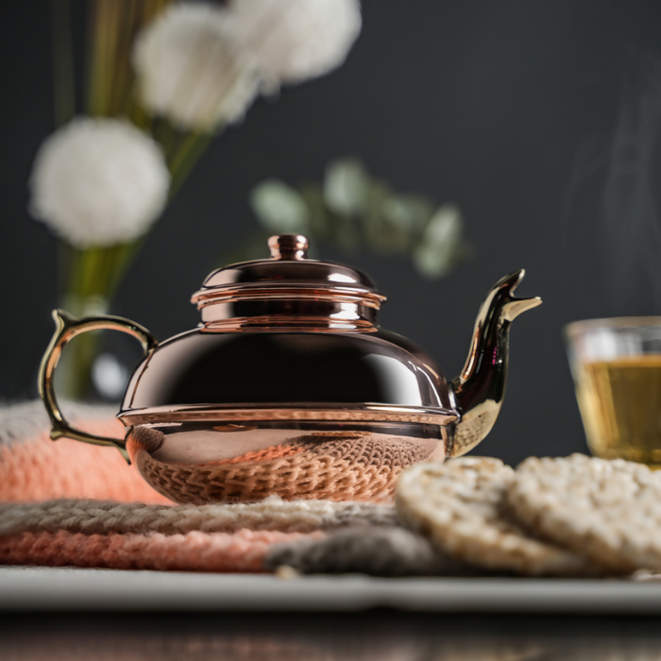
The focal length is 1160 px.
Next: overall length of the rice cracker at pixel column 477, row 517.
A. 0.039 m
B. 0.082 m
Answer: B.
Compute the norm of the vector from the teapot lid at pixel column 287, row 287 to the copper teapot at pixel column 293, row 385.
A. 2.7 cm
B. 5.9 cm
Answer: B.
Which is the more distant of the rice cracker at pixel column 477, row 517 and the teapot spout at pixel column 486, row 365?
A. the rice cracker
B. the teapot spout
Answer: B.
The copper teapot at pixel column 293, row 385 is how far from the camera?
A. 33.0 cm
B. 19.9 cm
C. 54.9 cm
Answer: C.
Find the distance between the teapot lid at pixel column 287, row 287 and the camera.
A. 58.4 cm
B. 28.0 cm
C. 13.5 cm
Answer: A.
